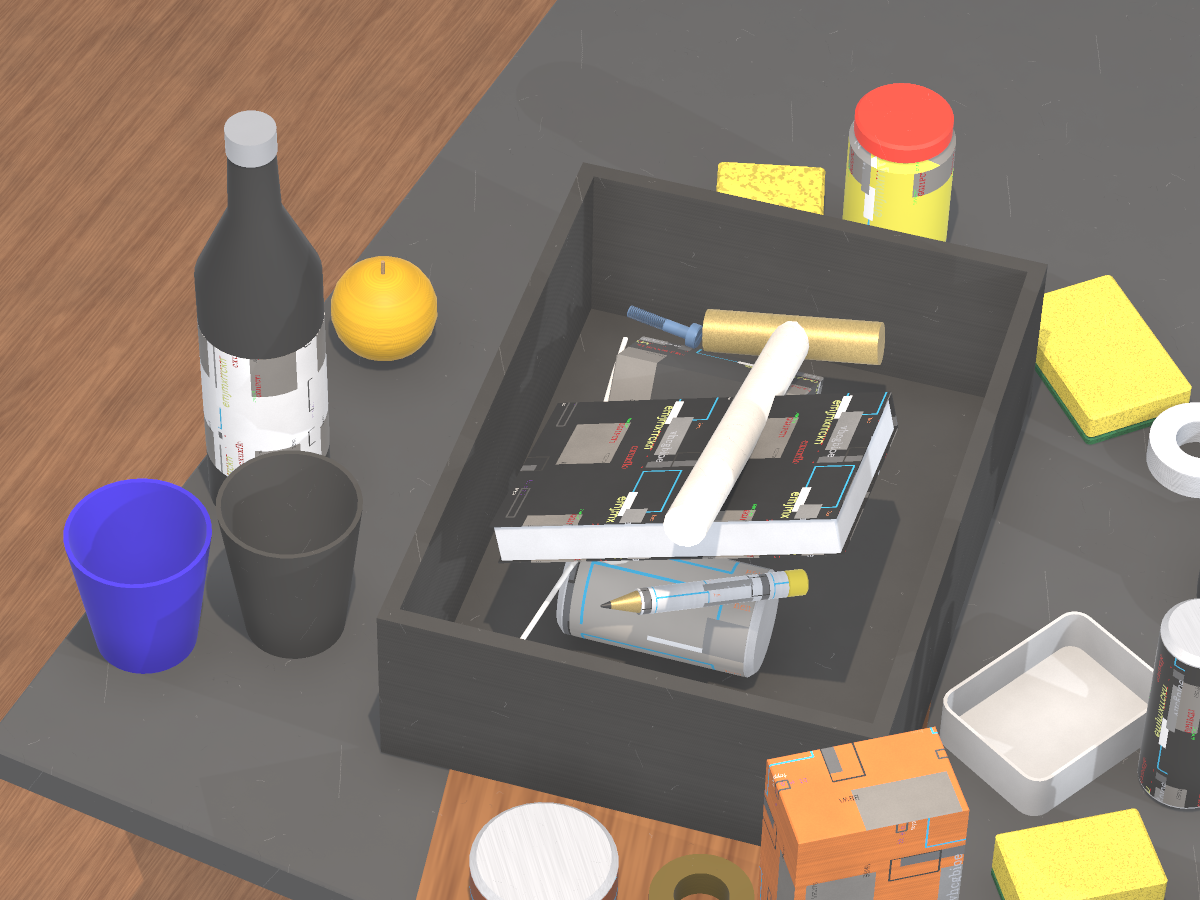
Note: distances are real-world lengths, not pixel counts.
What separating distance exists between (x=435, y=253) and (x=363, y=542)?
0.26 metres

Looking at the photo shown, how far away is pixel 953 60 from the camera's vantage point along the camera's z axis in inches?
120.07

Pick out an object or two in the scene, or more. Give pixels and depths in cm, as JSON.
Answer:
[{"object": "book", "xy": [650, 451], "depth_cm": 261.3}, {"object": "can", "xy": [669, 632], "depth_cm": 262.6}]

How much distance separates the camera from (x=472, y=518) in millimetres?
2669

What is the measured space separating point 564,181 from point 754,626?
46.2 cm

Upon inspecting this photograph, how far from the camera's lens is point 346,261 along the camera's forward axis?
3.98m

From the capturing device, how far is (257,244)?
8.491 feet

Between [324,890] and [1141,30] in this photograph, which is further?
[1141,30]

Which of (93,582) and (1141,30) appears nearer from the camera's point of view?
(93,582)

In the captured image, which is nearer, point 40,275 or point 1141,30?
point 1141,30

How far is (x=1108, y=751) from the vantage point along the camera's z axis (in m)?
2.61

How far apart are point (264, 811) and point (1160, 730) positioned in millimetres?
522

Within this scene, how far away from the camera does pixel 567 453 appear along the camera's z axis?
8.631ft

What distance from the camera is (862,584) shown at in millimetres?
2712

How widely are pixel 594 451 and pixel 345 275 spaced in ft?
0.90

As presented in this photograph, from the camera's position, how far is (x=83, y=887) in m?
3.49

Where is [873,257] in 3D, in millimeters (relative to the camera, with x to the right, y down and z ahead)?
(170, -120, 2764)

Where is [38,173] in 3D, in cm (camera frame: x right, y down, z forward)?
(-51.2, -25.2, 405.2)
